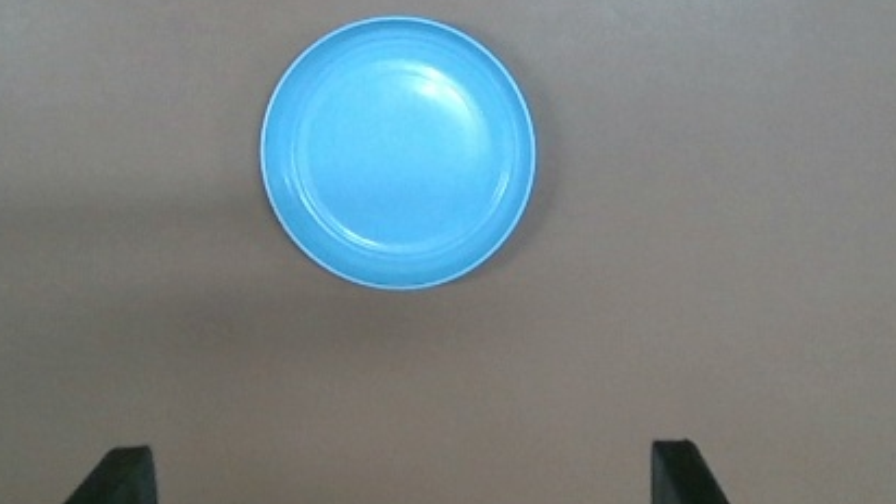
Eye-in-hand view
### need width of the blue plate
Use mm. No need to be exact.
196

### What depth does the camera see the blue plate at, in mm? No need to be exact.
620

